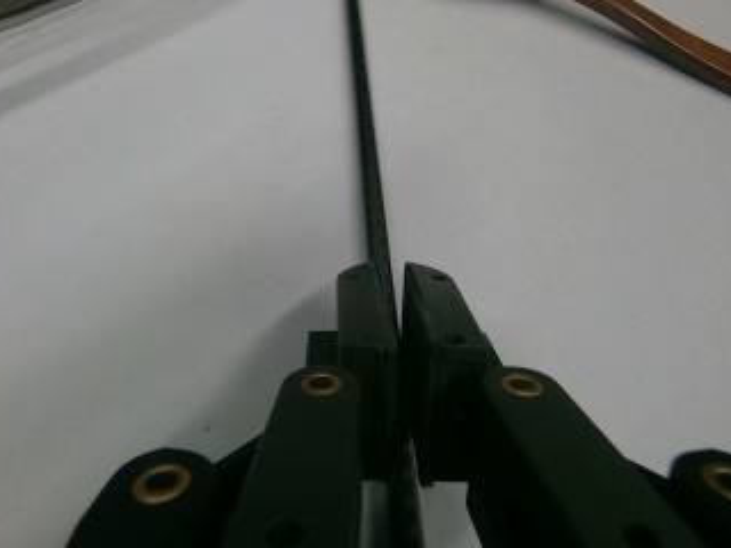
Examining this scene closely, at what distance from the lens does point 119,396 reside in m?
0.100

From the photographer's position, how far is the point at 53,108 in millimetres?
132

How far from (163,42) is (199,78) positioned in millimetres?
20

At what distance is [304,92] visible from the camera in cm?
14.6

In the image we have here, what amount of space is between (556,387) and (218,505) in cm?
4.7

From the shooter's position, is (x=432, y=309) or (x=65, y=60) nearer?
(x=432, y=309)

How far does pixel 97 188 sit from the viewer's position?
0.401 ft

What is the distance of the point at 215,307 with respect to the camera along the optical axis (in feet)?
0.367

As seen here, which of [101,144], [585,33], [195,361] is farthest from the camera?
[585,33]

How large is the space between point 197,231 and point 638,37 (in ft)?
0.529

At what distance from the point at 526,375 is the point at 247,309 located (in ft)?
0.213

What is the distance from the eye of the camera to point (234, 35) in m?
0.154

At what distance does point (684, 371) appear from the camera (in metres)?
0.120

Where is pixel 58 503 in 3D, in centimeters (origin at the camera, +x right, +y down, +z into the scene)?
(-5.8, 4.3, 9.0)

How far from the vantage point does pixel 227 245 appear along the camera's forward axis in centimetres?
11.9

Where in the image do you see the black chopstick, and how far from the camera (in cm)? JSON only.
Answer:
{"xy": [366, 172], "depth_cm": 13.5}

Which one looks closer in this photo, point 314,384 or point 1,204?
point 314,384

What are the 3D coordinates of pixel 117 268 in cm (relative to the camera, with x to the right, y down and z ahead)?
(-5.8, -0.1, 11.3)
